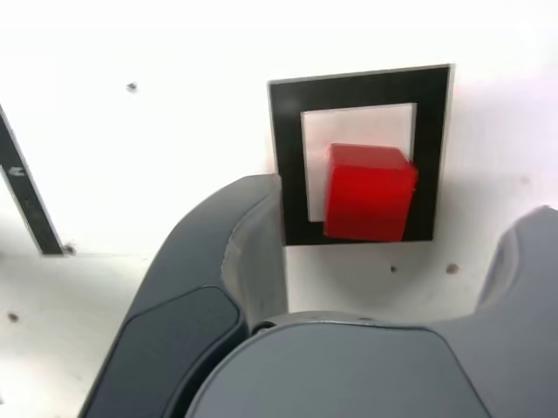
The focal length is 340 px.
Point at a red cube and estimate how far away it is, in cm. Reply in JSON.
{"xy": [372, 178], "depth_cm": 16.8}
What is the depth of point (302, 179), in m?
0.212
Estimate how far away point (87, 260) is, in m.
0.258
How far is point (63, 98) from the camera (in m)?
0.206
